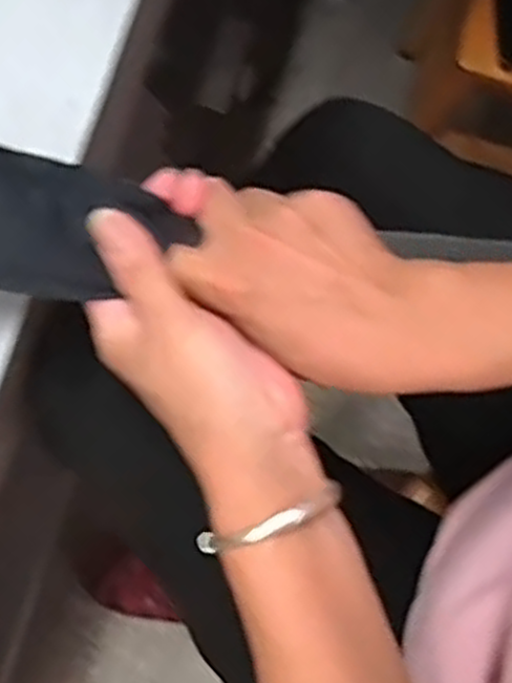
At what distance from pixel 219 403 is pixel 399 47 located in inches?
41.97

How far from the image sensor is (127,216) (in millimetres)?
361

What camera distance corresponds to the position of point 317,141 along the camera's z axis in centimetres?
64.4

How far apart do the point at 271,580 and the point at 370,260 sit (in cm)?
14.1

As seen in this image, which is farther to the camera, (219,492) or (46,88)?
(46,88)

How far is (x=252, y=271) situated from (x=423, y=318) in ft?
0.243

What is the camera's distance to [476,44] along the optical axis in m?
0.815

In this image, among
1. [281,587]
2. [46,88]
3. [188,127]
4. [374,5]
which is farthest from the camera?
[374,5]

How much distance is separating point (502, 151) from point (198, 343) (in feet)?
2.516

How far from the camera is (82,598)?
1070 millimetres

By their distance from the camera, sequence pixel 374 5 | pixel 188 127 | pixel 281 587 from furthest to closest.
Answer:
pixel 374 5
pixel 188 127
pixel 281 587

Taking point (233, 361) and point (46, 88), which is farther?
point (46, 88)

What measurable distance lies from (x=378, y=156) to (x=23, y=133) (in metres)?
0.272

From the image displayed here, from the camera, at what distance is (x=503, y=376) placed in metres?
0.360

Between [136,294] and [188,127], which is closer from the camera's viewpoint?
[136,294]

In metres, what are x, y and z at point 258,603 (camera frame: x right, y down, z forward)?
(0.000, 0.109, 0.339)

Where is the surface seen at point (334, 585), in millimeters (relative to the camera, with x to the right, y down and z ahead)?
(31, 103, 350)

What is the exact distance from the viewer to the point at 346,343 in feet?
1.181

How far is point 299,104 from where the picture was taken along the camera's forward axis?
1.283 meters

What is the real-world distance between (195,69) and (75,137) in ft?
2.086

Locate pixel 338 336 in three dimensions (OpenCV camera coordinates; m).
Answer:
(0.034, -0.002, 0.360)

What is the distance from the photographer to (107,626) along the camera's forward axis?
3.533 feet

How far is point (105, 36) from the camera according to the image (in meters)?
0.460
